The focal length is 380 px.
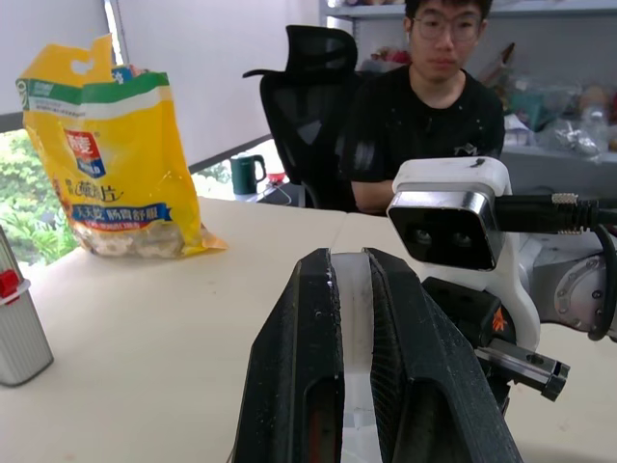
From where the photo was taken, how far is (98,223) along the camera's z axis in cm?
50.9

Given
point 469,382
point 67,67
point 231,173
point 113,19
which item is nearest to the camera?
point 469,382

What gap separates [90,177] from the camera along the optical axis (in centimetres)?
47.5

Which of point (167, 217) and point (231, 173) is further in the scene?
point (231, 173)

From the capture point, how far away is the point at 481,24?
81.5 centimetres

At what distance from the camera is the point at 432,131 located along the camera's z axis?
923 millimetres

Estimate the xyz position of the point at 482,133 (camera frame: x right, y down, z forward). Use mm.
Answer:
(422, -247, 922)

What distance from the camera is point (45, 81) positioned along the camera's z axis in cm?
45.5

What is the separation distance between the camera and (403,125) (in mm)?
930

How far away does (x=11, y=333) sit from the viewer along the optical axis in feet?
1.09

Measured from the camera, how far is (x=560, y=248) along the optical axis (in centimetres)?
21.4

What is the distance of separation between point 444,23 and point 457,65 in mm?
92

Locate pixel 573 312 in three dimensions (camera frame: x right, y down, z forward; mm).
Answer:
(155, 46, 221)

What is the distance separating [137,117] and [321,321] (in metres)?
0.46

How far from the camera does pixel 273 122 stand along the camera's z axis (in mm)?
1131

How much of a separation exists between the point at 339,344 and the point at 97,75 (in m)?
0.48

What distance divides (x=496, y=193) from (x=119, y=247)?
20.42 inches

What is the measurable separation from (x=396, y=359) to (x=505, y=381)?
0.432 ft

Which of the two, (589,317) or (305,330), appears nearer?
(305,330)

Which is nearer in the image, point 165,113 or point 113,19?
point 165,113

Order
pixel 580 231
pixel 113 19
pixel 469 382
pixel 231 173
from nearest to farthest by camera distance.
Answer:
pixel 469 382 < pixel 580 231 < pixel 113 19 < pixel 231 173

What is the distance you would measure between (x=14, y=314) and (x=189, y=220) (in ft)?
0.80

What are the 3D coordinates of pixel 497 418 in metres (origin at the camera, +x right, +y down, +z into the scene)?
(0.028, 0.028, 0.056)
